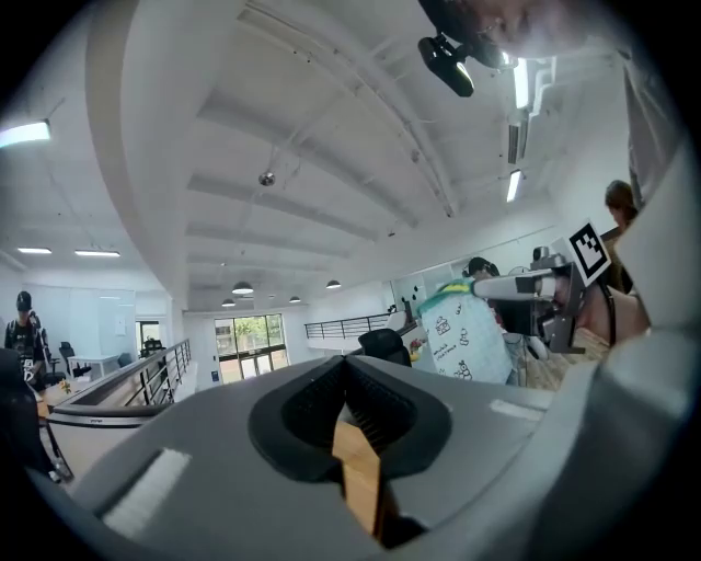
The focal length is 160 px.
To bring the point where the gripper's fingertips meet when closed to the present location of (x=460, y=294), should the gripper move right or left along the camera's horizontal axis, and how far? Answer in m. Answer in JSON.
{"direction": "right", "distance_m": 0.156}

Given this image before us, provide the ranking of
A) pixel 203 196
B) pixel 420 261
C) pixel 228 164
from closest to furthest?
pixel 228 164 < pixel 203 196 < pixel 420 261

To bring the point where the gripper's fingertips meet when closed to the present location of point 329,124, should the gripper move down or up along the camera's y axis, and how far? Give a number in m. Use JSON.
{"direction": "up", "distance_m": 2.158}

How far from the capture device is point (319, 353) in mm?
6660

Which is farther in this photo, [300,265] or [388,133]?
[300,265]

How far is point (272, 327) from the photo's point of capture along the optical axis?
6.946 meters

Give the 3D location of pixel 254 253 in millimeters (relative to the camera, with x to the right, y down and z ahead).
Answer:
(-2895, -773, 4842)

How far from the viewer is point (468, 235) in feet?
13.769

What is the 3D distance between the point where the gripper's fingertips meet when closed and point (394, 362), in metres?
1.069

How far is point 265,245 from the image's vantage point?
4572 millimetres

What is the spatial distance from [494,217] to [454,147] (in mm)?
2867

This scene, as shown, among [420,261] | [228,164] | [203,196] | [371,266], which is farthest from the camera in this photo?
[371,266]

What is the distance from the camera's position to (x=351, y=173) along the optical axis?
282.6 centimetres

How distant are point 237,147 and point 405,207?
408.2 centimetres

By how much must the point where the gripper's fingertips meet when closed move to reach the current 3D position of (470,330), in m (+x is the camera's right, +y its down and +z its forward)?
(0.164, 0.019, 0.081)

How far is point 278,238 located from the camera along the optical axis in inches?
184.79

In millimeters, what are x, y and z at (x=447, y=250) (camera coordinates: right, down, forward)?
(3158, -859, 4638)

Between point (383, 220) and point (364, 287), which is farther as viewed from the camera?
point (364, 287)

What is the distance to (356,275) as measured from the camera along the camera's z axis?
21.552 ft

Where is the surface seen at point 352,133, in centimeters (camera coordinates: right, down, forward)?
(9.2, -211.9, 195.8)

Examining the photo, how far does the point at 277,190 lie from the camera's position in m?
2.958

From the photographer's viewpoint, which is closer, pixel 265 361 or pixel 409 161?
pixel 409 161

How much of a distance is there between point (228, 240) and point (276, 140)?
3101mm

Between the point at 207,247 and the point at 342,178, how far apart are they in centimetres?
401.3

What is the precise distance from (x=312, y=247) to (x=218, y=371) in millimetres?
6307

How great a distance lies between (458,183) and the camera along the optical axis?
3.135m

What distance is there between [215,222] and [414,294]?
20.965 feet
